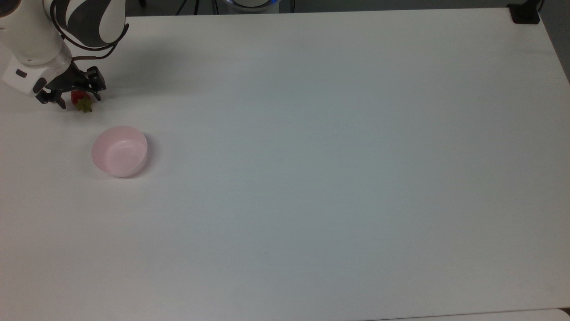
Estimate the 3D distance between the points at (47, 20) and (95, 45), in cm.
8.2
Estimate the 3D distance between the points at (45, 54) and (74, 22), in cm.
9.4
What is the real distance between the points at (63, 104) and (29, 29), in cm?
31.1
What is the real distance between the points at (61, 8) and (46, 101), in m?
0.292
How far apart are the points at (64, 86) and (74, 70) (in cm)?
3.8
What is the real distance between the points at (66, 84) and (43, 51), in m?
0.115
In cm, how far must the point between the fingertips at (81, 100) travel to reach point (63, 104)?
3.8
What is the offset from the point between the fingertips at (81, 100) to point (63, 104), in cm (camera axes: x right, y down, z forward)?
-3.1, 1.1, -2.0
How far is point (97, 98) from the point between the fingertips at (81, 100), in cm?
4.2
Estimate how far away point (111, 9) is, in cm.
68.0
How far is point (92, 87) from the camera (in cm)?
91.0
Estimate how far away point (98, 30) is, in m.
0.678
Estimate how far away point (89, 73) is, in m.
0.862
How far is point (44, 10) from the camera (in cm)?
68.4
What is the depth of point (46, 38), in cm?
69.0
